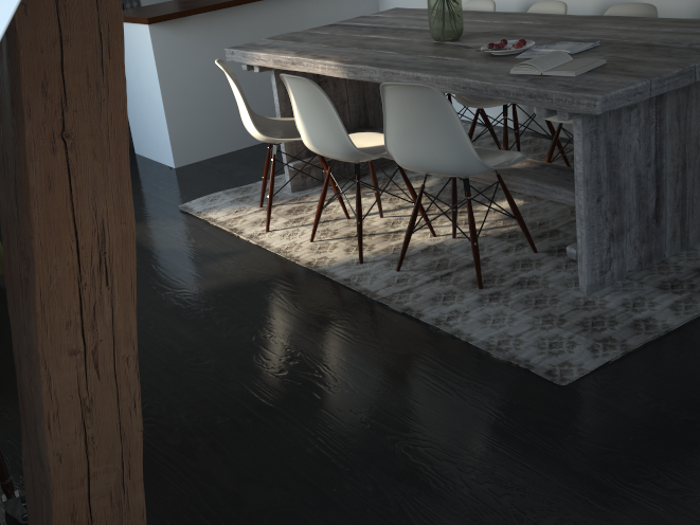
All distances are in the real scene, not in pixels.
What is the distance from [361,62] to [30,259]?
2.75 meters

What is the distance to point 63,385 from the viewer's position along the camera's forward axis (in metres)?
1.33

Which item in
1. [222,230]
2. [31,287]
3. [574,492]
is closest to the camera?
[31,287]

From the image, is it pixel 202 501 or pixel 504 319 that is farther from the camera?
pixel 504 319

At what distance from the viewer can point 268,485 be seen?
2.54 m

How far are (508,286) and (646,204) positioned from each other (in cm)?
56

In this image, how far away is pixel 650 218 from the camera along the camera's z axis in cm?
348

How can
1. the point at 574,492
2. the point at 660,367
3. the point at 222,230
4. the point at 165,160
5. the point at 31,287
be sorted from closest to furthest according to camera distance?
the point at 31,287 < the point at 574,492 < the point at 660,367 < the point at 222,230 < the point at 165,160

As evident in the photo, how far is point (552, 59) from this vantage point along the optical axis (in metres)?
3.28

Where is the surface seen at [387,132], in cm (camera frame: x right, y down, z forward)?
(14, -49, 357)

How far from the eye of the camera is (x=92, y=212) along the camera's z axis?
129cm

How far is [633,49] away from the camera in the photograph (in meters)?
3.42

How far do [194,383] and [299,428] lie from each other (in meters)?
0.50

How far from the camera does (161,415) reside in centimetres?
294

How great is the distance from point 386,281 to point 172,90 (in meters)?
2.44

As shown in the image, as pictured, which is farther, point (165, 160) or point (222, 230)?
point (165, 160)

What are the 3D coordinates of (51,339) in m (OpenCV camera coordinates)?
(-0.42, 0.11, 1.30)

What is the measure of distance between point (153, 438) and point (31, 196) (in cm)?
171

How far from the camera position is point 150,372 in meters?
3.22

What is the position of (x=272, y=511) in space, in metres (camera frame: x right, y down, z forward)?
(-0.20, 0.64, 2.43)

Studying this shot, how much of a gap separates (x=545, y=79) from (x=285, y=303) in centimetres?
127

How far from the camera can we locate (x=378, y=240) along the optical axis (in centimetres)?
413

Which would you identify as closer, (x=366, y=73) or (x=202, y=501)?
(x=202, y=501)
